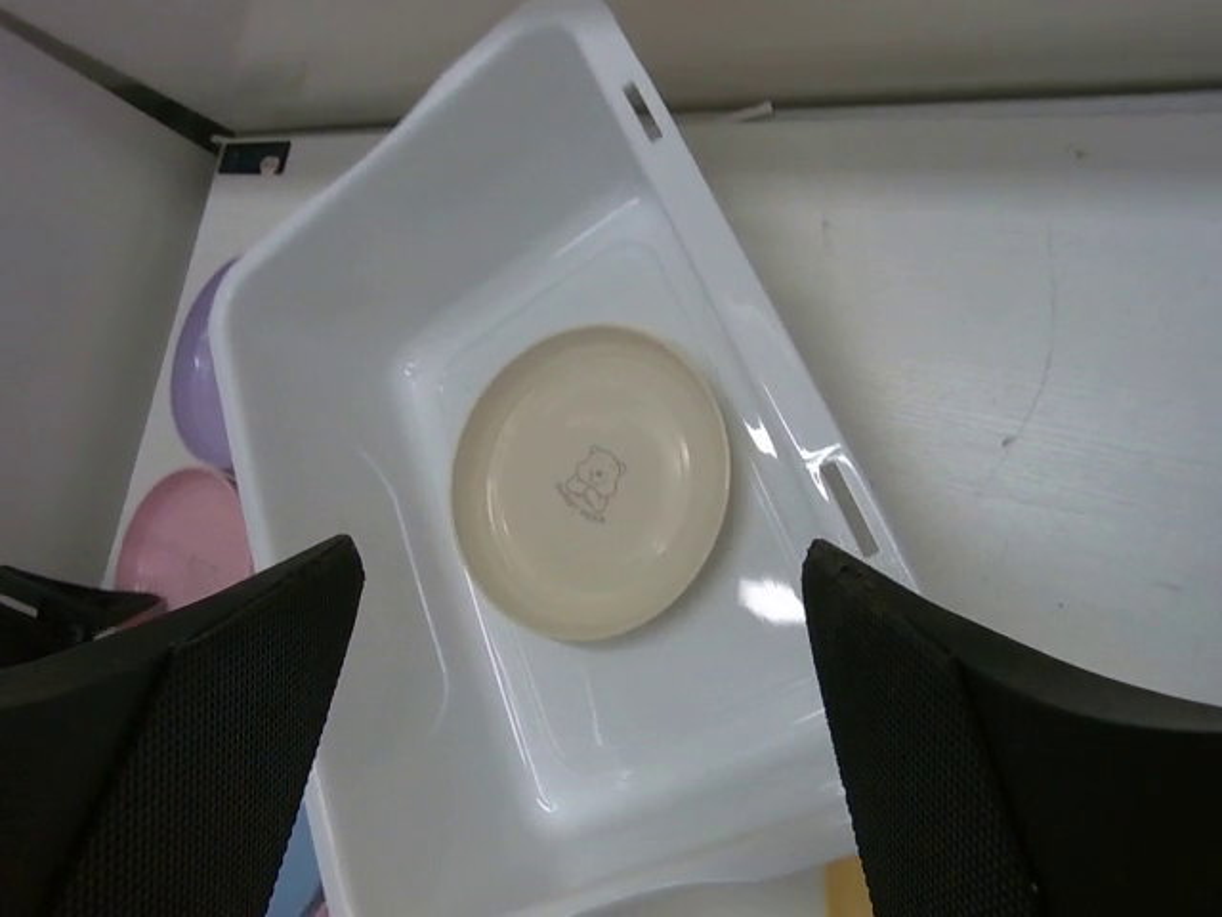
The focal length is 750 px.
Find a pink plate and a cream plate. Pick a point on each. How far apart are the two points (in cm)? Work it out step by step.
Pink plate: at (184, 549), depth ≈ 69.5 cm
Cream plate: at (592, 467), depth ≈ 49.5 cm
Offset in the image plane ≈ 39.5 cm
Depth offset = 69.5 - 49.5 = 20.0 cm
Straight-line distance = √(offset in the image plane² + depth offset²) = √(39.5² + 20.0²) = 44.3 cm
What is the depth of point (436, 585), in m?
0.513
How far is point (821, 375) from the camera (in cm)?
43.5
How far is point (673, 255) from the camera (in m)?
0.486
